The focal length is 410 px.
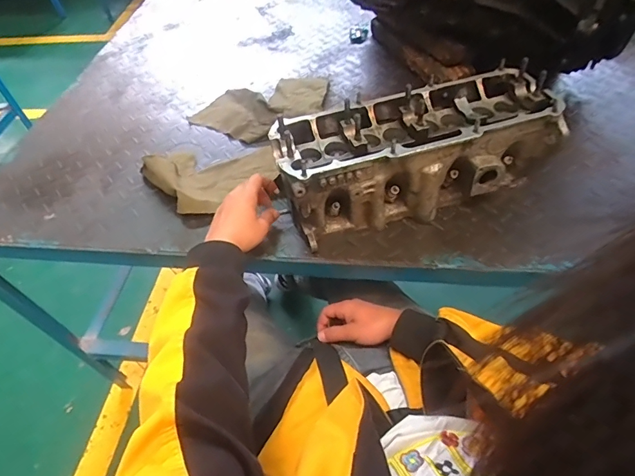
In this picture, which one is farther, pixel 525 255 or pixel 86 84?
pixel 86 84

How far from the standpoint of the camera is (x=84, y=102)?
0.891m

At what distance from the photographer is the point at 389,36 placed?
0.991m

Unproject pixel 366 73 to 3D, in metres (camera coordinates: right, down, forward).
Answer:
(0.113, -0.378, 0.939)

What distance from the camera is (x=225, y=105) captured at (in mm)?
861

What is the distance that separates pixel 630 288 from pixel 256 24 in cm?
104.7

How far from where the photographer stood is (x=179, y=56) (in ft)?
3.434

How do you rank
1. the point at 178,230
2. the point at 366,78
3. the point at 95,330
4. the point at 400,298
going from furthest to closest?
the point at 95,330, the point at 366,78, the point at 400,298, the point at 178,230

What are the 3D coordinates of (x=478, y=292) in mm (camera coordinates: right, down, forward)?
(239, 82, 607)

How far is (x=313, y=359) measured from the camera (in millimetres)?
547

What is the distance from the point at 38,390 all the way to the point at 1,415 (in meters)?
0.109

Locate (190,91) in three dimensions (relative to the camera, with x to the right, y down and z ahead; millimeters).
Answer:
(-287, -332, 926)

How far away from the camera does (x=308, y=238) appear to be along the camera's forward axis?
0.586 m

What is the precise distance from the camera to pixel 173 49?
1071 millimetres

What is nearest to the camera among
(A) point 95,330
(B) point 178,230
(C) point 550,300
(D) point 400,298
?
(C) point 550,300

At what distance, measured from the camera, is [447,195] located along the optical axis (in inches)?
25.07

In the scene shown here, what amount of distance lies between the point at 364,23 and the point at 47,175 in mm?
846

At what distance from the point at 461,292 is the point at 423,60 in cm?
54.5

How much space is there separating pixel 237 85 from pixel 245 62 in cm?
11.3

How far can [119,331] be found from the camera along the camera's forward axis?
102.4 centimetres

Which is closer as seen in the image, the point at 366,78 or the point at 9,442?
the point at 366,78

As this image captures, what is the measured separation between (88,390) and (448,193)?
3.781 ft
